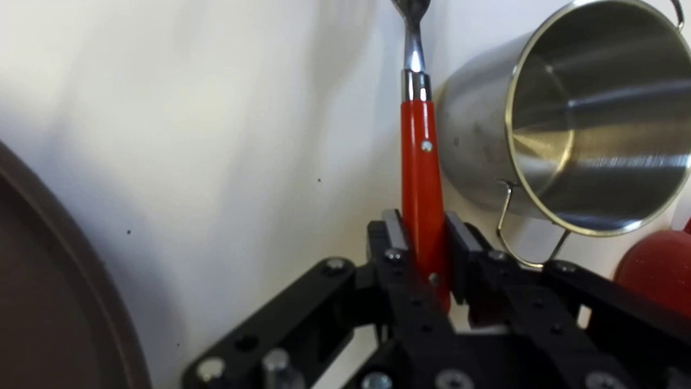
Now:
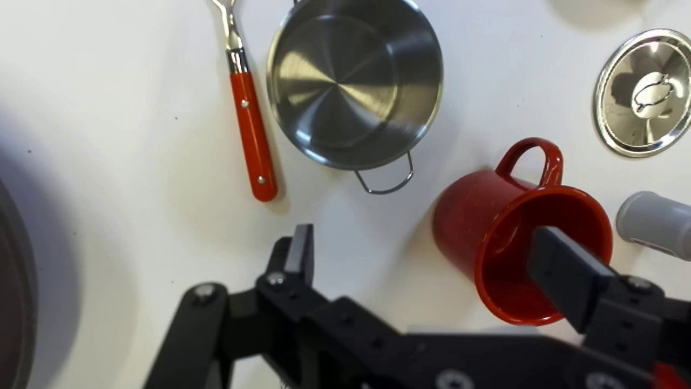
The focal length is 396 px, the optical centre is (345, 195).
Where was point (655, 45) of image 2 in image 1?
out of view
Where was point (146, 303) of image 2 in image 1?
out of view
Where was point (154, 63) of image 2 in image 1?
[297, 114]
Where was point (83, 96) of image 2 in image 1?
[207, 157]
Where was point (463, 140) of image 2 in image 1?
hidden
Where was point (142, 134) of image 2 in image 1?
[276, 203]
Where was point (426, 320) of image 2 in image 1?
out of view
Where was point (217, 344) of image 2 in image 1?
on the gripper
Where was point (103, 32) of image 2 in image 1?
[238, 77]
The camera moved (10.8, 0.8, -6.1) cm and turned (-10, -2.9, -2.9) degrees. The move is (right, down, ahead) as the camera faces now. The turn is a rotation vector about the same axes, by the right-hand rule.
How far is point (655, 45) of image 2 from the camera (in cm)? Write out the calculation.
In image 1: out of view, so can't triangulate
Depth ≈ 30.4 cm
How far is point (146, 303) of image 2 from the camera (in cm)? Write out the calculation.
In image 1: out of view, so can't triangulate
Depth ≈ 28.6 cm
